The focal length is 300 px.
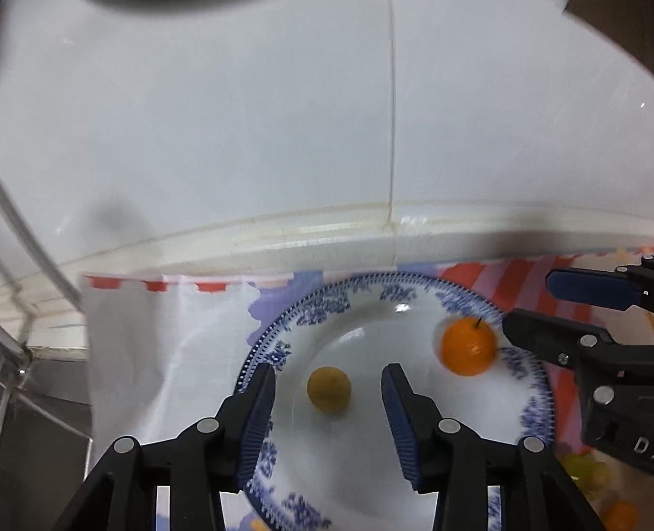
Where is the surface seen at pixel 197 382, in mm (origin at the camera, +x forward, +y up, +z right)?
(196, -87, -99)

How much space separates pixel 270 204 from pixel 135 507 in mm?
206

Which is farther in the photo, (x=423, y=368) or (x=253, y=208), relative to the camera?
(x=253, y=208)

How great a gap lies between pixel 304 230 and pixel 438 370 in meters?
0.146

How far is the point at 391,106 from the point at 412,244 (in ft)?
0.367

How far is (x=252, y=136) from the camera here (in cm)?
17.9

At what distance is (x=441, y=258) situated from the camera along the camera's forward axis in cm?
24.4

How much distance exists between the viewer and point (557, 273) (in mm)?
125

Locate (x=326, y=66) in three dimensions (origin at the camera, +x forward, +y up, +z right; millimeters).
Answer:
(149, 121, -1)

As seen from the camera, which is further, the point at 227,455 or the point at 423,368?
the point at 423,368

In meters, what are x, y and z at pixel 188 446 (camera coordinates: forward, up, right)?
(0.063, -0.048, -0.038)

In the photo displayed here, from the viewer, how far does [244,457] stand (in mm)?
68

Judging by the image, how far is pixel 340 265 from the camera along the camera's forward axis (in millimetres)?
245

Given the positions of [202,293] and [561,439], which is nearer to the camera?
[561,439]

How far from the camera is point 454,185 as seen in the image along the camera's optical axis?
0.212 m

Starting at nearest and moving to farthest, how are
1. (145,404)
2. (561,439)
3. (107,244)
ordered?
(561,439) → (145,404) → (107,244)

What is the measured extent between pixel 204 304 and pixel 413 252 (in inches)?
7.03

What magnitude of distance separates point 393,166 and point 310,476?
0.697 feet

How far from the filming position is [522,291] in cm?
22.6

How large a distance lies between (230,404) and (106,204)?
216 millimetres

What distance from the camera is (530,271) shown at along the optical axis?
0.770 ft

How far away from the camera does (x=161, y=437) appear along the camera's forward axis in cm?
16.7

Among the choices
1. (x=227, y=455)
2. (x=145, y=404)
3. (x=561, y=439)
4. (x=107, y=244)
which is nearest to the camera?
(x=227, y=455)
